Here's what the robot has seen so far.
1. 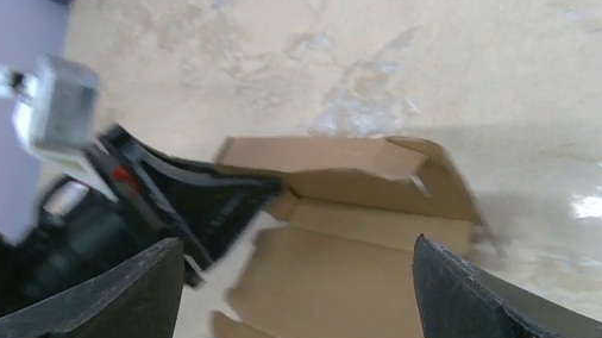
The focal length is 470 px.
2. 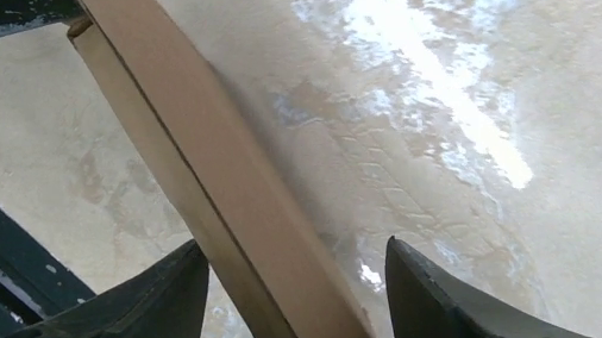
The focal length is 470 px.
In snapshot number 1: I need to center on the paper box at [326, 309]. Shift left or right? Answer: Right
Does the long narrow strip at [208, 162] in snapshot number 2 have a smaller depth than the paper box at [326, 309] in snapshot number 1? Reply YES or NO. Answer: YES
